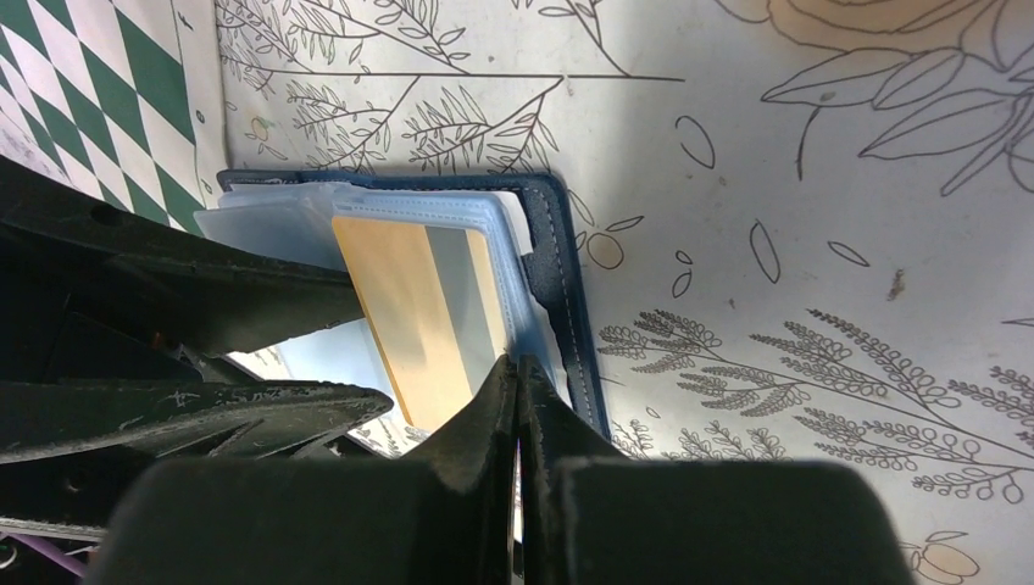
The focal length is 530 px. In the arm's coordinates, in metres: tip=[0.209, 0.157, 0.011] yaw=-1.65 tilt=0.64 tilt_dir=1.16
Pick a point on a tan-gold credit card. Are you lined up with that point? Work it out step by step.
Tan-gold credit card: at (418, 265)
Spot straight below the gripper: (535, 347)
Error right in the image ≈ -0.029 m
Error up in the image ≈ 0.026 m
Image right, in the arm's axes = (cos(yaw), sin(yaw)) = (cos(-1.65), sin(-1.65)) = (-0.079, -0.997)
Image up, in the arm's axes = (-sin(yaw), cos(yaw)) = (0.997, -0.079)
Move = error right · image right + error up · image up = -0.029 · (-0.079, -0.997) + 0.026 · (0.997, -0.079) = (0.028, 0.027) m
Target = tip + move = (0.209, 0.157) + (0.028, 0.027) = (0.237, 0.184) m
Distance to move = √(0.028² + 0.027²) = 0.039 m
Lined up (within 0.02 m)? 0.039 ≥ 0.02, so no
